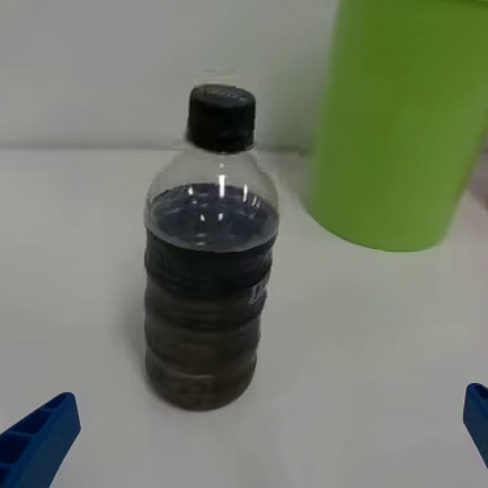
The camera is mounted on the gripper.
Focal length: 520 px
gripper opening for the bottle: 6.4 cm
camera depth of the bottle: 24.4 cm
